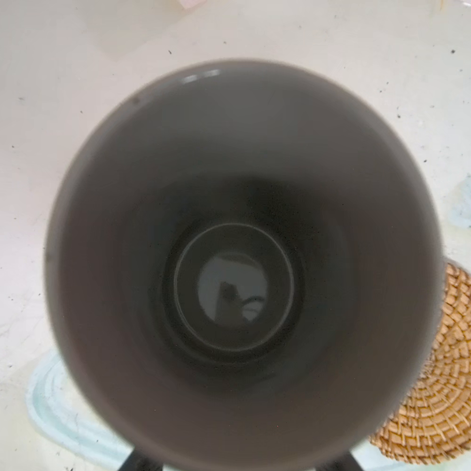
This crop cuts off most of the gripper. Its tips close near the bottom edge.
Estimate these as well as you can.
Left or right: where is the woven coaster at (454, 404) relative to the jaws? Right
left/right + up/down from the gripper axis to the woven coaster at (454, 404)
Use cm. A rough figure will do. 12 cm to the right, 6 cm down
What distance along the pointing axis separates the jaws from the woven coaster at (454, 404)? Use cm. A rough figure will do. 7 cm
